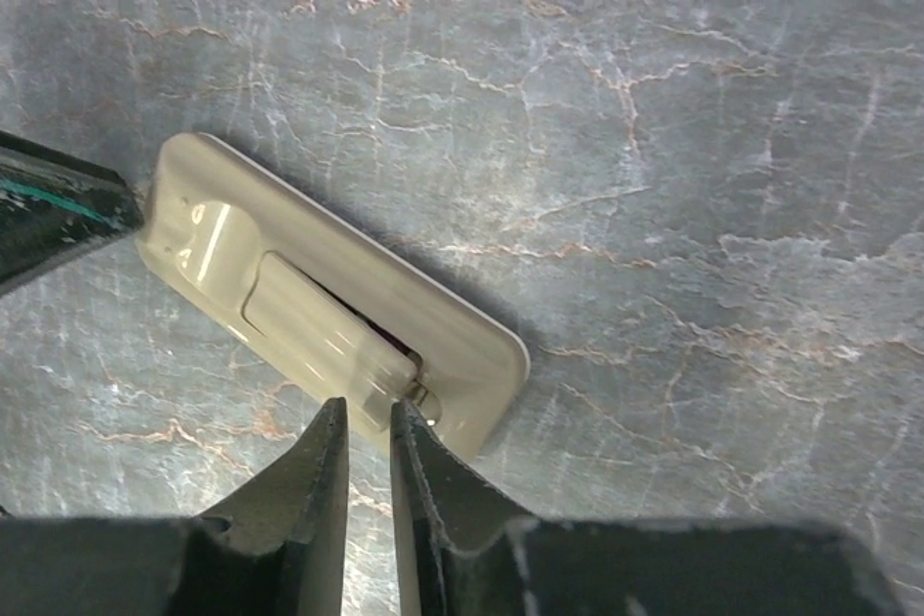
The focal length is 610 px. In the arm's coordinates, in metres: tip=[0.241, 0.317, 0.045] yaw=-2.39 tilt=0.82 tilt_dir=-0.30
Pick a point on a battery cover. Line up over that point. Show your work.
Battery cover: at (324, 332)
Going straight down, the gripper lands at: (388, 398)
Error right in the picture: about -0.021 m
Error up in the picture: about 0.016 m
Picture right, in the arm's axes = (cos(yaw), sin(yaw)) = (cos(-2.39), sin(-2.39)) = (-0.731, -0.683)
Picture up, in the arm's axes = (-sin(yaw), cos(yaw)) = (0.683, -0.731)
Move = error right * picture right + error up * picture up = -0.021 * (-0.731, -0.683) + 0.016 * (0.683, -0.731) = (0.026, 0.003) m
Target = tip + move = (0.241, 0.317) + (0.026, 0.003) = (0.267, 0.320) m
Length of the move = sqrt(0.026^2 + 0.003^2) = 0.026 m
Lined up already (within 0.02 m)? 0.026 >= 0.02, so no
